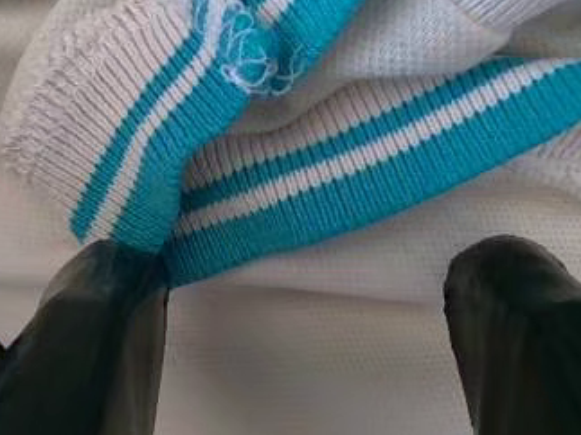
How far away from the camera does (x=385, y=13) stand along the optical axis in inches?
3.52

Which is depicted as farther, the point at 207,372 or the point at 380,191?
the point at 207,372

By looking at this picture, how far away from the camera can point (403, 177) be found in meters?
0.097

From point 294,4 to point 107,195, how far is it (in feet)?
0.118

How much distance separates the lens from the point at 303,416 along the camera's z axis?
0.130 m

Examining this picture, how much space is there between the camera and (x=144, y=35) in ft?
0.296

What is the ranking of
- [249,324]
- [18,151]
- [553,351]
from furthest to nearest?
[249,324], [18,151], [553,351]

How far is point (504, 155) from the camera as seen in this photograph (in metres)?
0.098

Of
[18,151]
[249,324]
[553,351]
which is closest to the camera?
[553,351]

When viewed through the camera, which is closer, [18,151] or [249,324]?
[18,151]

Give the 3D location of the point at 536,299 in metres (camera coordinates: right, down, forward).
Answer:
(0.027, 0.009, 0.082)

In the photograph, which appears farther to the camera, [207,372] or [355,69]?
[207,372]

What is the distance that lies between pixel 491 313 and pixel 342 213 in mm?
23

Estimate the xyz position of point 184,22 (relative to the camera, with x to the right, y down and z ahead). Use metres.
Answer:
(-0.013, -0.024, 0.090)

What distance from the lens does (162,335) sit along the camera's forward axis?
98 millimetres

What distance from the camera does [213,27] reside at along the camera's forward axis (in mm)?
90

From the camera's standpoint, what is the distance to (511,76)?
0.318 ft

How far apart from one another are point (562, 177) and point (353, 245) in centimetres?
3.2

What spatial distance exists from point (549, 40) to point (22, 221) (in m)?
0.078

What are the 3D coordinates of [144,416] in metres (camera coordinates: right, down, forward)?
(-0.018, 0.025, 0.090)

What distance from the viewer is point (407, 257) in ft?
0.353

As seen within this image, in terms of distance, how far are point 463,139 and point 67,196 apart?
0.179 feet

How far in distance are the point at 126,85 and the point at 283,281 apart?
0.039m
